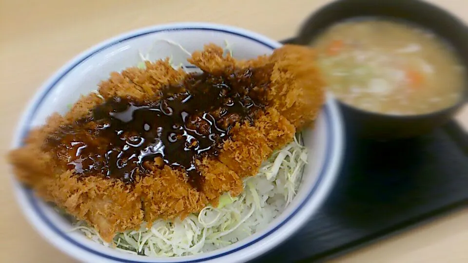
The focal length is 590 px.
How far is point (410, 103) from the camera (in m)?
0.35
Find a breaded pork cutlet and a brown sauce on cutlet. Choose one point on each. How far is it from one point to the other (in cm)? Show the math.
Breaded pork cutlet: at (170, 137), depth ~ 31.1 cm
Brown sauce on cutlet: at (162, 126), depth ~ 31.4 cm
Difference across the image ~ 0.7 cm
Depth difference = 31.4 - 31.1 = 0.3 cm
Straight-line distance = sqrt(difference across the image**2 + depth difference**2) = sqrt(0.7**2 + 0.3**2) = 0.8 cm
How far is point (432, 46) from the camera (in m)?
0.37
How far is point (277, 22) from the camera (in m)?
0.43
